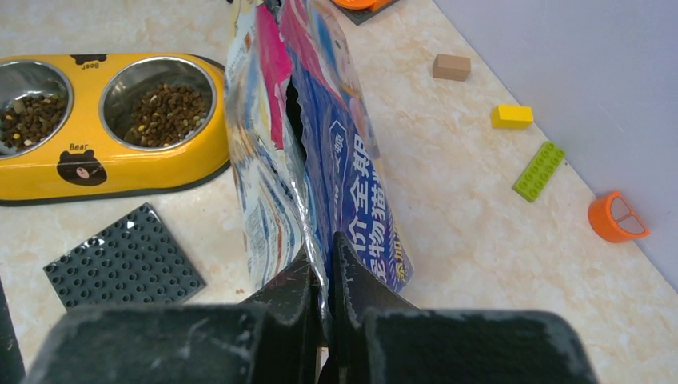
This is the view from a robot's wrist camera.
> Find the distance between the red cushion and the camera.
I can't spot any red cushion.
